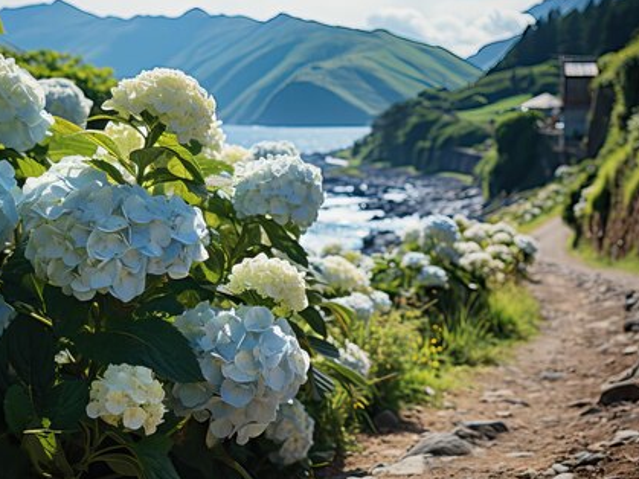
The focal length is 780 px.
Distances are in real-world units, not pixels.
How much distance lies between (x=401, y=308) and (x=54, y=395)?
4.97 metres

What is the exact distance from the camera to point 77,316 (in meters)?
1.82

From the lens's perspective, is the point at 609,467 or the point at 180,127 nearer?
the point at 180,127

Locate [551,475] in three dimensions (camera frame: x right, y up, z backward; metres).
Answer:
(0.92, -0.93, -3.09)

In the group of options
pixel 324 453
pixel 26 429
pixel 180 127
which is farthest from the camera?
pixel 324 453

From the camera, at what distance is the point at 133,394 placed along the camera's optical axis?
5.91 feet

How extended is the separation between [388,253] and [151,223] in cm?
609

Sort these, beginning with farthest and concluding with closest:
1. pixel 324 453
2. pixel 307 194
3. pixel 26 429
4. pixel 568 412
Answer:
pixel 568 412, pixel 324 453, pixel 307 194, pixel 26 429

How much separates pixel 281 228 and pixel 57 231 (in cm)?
107

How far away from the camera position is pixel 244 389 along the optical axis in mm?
2021

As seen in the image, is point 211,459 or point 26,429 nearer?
point 26,429

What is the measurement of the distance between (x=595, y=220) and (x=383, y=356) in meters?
11.8

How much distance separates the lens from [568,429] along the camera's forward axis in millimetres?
4178

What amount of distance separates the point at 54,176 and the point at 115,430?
2.14 ft

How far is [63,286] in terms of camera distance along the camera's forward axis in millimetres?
1757

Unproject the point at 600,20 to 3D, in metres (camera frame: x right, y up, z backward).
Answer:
(25.52, 19.90, -71.95)

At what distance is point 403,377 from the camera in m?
5.12

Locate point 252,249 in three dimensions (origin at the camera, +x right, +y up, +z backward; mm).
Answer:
(-248, -37, -2871)

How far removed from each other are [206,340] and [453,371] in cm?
419

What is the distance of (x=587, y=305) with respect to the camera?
9032 millimetres

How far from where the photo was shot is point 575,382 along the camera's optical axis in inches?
218

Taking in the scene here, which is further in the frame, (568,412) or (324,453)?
(568,412)

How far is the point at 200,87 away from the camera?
2.29 m
